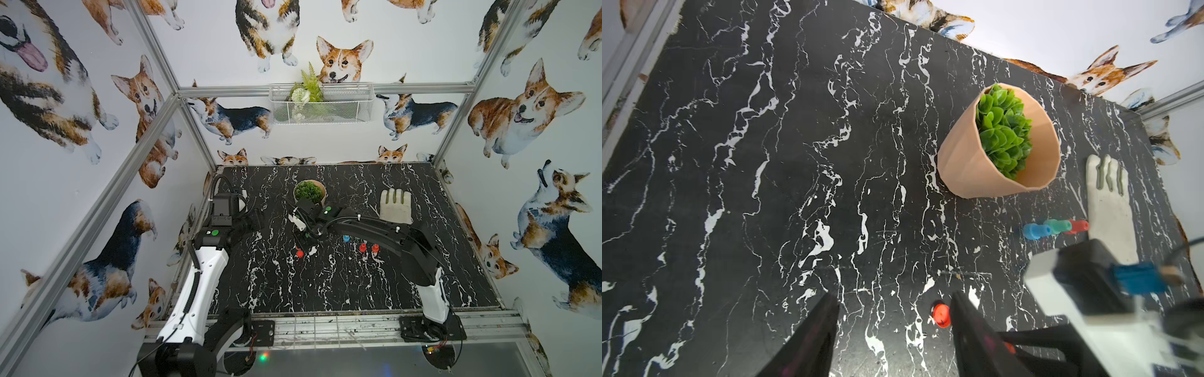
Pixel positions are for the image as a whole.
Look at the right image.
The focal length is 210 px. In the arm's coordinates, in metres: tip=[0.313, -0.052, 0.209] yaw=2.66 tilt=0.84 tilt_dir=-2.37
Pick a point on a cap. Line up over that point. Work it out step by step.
Cap: at (941, 315)
Going straight down, the gripper lands at: (847, 275)
Offset right in the picture ≈ 0.132 m
Offset up in the picture ≈ -0.051 m
Picture right, in the arm's axes = (cos(yaw), sin(yaw)) = (cos(2.66), sin(2.66)) = (-0.886, 0.463)
Picture up, in the arm's axes = (-sin(yaw), cos(yaw)) = (-0.463, -0.886)
Move = offset right × picture right + offset up × picture up = 0.132 × (-0.886, 0.463) + (-0.051) × (-0.463, -0.886) = (-0.093, 0.106) m
New position = tip + move = (0.313, -0.052) + (-0.093, 0.106) = (0.220, 0.054) m
Length of the move = √((-0.093)² + 0.106²) = 0.141 m
Lined up to begin with (within 0.02 m)? 0.141 ≥ 0.02, so no
